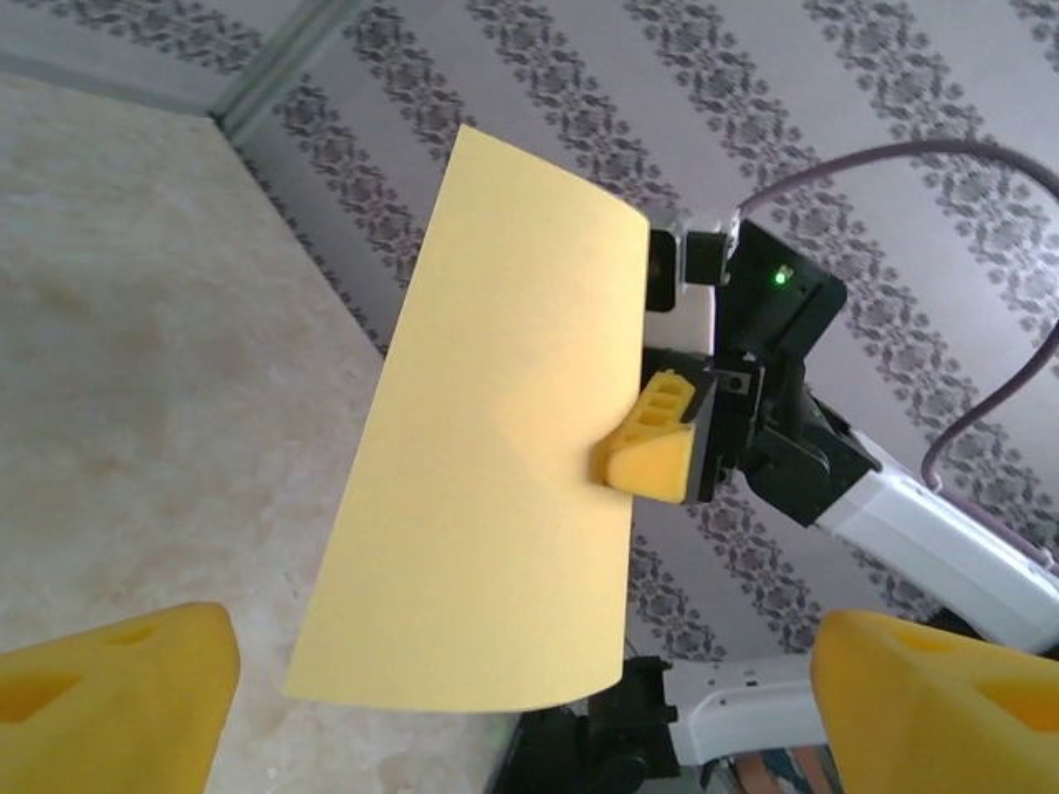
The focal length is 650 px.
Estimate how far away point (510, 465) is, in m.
0.224
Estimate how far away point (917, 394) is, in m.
0.710
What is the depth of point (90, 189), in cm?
53.7
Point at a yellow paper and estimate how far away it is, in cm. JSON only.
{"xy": [469, 594], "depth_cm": 21.6}
